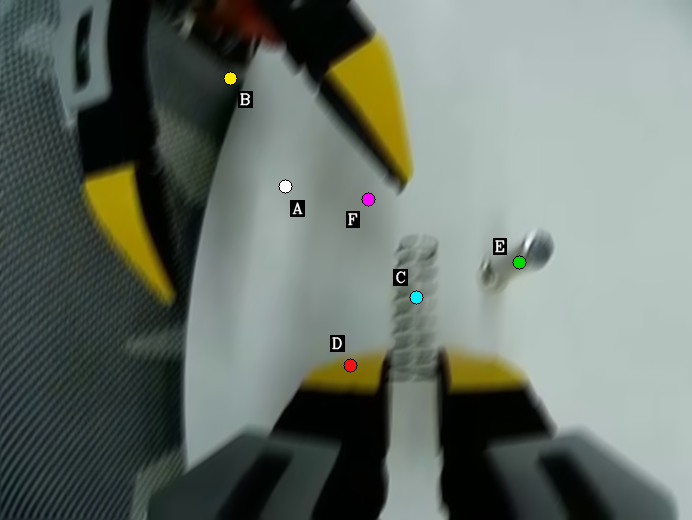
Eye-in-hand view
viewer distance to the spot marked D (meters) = 0.107
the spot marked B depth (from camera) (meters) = 0.207
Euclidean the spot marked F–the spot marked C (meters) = 0.056
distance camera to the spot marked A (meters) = 0.189
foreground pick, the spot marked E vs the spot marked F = spot marked E
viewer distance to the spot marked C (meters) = 0.167
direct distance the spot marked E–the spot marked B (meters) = 0.209
